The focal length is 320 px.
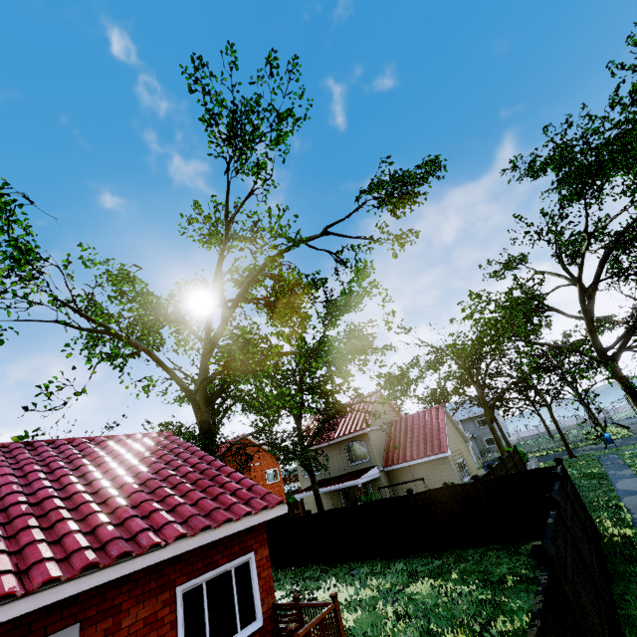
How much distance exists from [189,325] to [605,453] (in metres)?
34.7

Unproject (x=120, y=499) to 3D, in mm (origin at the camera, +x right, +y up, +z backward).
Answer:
(-4347, -3975, -7008)

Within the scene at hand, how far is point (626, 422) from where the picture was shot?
4644cm

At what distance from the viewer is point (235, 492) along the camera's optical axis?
8383mm

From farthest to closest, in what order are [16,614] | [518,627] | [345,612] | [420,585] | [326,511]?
[326,511] > [420,585] > [345,612] > [518,627] > [16,614]

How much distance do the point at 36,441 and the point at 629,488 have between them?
24600 millimetres

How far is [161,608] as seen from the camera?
5.98 meters

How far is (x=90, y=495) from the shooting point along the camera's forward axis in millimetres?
7098

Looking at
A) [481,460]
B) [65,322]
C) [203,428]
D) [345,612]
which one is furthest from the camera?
[481,460]

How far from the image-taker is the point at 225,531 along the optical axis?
6.91 metres

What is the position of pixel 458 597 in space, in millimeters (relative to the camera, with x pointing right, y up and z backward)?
(4133, -8252, -9414)

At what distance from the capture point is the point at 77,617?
5.11 meters

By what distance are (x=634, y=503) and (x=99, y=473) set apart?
19861 mm

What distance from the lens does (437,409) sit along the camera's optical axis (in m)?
26.2

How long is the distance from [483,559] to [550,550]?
9.01m

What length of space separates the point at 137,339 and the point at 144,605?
1773cm

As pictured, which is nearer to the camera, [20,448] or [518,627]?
[518,627]

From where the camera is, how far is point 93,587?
541 centimetres

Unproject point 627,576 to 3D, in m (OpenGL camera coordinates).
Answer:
(7.77, -6.49, -8.01)

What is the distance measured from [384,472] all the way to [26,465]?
73.6 ft

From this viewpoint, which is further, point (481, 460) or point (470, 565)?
point (481, 460)

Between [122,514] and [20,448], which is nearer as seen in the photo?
[122,514]

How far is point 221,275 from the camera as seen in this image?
24.3m
